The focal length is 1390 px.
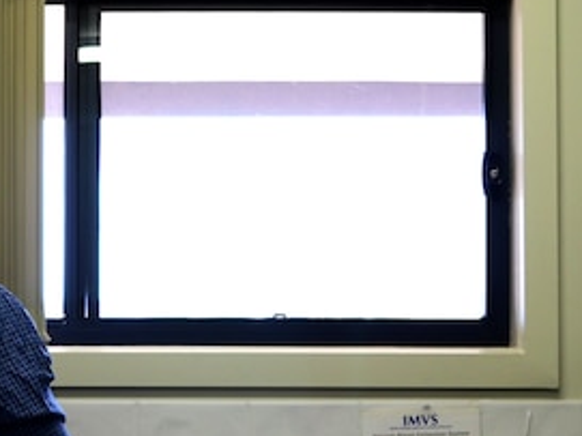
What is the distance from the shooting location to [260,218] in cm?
304

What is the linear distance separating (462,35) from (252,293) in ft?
2.41

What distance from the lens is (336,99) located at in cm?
307

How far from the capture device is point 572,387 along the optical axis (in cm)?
289

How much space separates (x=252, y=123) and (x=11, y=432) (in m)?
1.24

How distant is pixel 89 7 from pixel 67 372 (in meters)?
0.80

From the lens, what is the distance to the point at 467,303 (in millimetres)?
3046

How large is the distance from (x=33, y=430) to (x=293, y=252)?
114 centimetres

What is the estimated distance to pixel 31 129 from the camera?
291 centimetres

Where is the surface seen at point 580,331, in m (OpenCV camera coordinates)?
(0.59, 0.23, 2.89)

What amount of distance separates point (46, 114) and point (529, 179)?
1025 millimetres

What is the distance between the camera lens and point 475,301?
10.00 ft

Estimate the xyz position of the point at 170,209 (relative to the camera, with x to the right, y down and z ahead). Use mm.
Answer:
(-265, -19, 3037)

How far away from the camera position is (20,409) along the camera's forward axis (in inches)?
78.1

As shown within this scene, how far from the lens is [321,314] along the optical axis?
3020mm

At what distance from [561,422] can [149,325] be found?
0.89m

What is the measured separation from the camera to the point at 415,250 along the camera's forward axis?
304 centimetres

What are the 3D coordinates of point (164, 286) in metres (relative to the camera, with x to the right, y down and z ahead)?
(-0.28, 0.15, 3.02)
